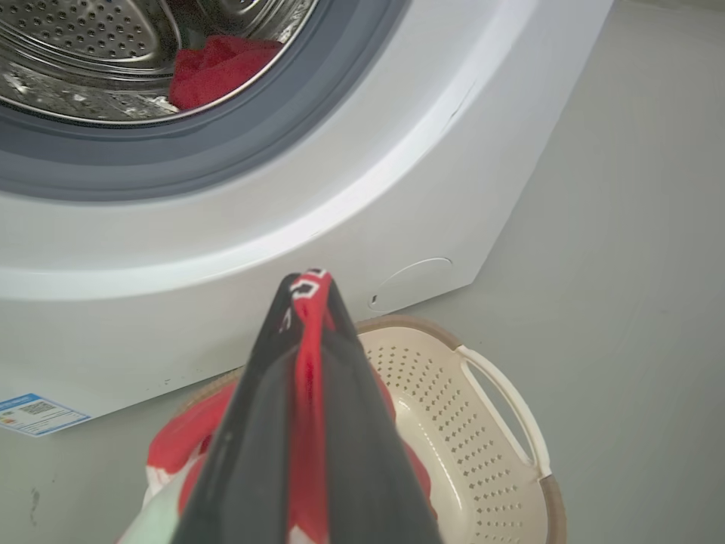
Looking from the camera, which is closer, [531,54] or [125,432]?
[531,54]

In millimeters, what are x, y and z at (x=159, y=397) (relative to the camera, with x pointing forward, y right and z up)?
(461, -267, -167)

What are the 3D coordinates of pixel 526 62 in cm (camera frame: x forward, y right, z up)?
(25.6, 11.0, 14.1)

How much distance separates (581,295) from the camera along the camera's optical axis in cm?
57.0

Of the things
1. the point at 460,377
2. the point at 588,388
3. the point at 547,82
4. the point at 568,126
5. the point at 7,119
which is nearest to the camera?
the point at 7,119

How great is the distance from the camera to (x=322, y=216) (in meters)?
0.314

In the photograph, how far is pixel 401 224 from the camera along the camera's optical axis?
0.342m

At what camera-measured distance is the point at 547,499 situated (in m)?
0.299

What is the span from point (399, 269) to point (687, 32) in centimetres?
128.3

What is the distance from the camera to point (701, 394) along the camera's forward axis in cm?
48.9

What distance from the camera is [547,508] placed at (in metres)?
0.297

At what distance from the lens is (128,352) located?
13.20 inches

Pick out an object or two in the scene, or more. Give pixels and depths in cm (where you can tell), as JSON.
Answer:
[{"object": "steel drum", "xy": [72, 30], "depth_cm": 42.6}, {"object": "red fabric", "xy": [310, 363]}]

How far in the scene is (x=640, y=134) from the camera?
0.793 meters

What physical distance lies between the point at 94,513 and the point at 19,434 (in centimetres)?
16.3

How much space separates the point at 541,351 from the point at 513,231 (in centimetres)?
20.8

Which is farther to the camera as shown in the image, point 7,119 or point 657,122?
point 657,122

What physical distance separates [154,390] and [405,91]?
41.9cm
